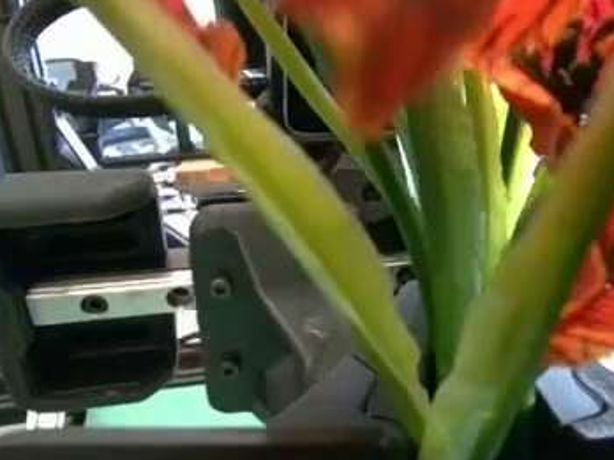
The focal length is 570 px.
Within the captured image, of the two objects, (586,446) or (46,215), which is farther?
(46,215)

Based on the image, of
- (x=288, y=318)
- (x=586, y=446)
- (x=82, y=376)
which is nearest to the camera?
(x=586, y=446)

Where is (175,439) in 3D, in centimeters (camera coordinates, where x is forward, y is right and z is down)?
(3.8, -0.8, 1.3)

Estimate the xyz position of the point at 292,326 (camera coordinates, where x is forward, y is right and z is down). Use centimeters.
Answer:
(14.1, -0.3, 2.3)

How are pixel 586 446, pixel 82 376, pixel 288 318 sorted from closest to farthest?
pixel 586 446 → pixel 288 318 → pixel 82 376

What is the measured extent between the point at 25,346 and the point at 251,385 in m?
0.057

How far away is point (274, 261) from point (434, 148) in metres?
0.074

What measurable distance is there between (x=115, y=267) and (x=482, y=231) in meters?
0.115

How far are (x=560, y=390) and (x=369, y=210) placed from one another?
10.0 cm

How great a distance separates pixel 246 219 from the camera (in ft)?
0.456

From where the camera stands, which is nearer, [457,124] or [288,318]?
[457,124]

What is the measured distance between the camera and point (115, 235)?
160 mm

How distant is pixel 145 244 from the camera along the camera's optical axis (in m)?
0.163

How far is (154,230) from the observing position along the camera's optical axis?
163 mm

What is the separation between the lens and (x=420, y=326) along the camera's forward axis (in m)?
0.082

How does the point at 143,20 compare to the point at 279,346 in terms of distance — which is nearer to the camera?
the point at 143,20

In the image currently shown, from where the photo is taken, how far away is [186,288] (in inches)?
6.43

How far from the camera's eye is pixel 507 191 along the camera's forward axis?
0.076 metres

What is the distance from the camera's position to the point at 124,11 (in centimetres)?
6.3

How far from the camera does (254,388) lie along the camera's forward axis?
0.153 m

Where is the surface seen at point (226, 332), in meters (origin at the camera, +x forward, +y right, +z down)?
(0.146, -0.019, 0.025)
